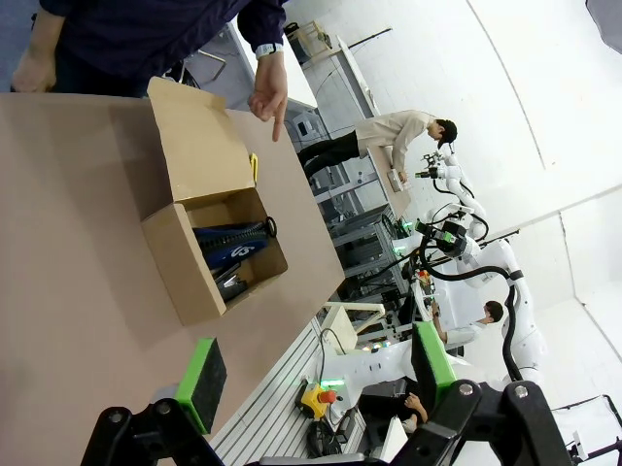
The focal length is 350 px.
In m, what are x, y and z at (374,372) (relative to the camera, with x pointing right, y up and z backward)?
(0.186, -0.399, -0.989)

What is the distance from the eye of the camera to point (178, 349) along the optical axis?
504 mm

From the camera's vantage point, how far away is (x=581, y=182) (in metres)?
3.300

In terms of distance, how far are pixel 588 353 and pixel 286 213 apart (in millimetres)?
3502

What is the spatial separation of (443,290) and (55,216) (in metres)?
2.761

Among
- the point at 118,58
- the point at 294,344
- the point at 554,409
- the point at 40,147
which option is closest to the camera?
the point at 40,147

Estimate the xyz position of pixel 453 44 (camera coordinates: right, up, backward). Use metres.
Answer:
(1.675, 2.303, -3.518)

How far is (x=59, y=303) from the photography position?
1.156ft

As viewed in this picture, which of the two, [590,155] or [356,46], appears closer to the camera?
[590,155]

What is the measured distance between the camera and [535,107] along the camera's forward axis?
332.7cm

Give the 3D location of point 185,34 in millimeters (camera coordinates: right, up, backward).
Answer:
(-231, 370, -538)

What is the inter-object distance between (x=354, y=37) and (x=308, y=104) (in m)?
3.238

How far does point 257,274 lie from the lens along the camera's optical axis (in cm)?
73.5

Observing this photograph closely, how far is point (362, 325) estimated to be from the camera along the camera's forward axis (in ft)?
5.595

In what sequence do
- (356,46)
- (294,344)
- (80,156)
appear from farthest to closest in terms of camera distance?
1. (356,46)
2. (294,344)
3. (80,156)

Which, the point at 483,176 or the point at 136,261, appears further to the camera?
the point at 483,176

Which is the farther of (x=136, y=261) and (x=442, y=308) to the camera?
(x=442, y=308)

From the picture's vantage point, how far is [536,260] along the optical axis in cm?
378.4

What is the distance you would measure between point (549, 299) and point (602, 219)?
4.089 feet

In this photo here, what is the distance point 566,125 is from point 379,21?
8.526 ft

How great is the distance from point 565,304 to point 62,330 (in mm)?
4993

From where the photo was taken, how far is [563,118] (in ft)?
10.535

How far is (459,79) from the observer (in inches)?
142.42
